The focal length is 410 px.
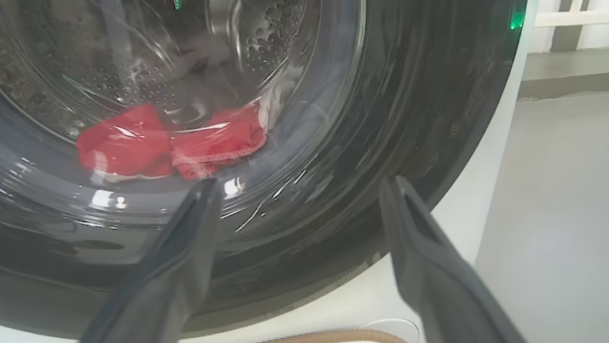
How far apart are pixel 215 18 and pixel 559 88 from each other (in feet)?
4.38

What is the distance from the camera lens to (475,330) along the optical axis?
6.2cm

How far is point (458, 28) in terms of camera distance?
0.832 ft

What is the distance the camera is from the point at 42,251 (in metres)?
0.30

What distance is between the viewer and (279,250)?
13.13 inches

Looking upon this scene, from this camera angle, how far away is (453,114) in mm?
282

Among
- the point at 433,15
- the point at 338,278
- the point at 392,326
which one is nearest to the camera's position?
the point at 433,15

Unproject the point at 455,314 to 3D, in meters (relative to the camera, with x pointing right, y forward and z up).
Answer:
(0.024, 0.066, -0.023)

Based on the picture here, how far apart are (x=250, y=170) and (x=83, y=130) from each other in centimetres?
14.4

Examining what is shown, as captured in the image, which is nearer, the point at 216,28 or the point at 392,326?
the point at 216,28

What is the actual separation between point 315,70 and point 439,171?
0.12 m

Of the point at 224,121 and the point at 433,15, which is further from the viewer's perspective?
the point at 224,121

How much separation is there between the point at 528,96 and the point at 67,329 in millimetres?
1392

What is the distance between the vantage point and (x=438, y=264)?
73 millimetres

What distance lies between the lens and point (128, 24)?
0.32 metres

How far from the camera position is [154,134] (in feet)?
1.20

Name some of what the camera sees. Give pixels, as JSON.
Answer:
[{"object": "pale railing", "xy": [594, 18]}]

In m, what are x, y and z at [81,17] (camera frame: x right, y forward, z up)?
(-0.172, 0.305, 0.119)
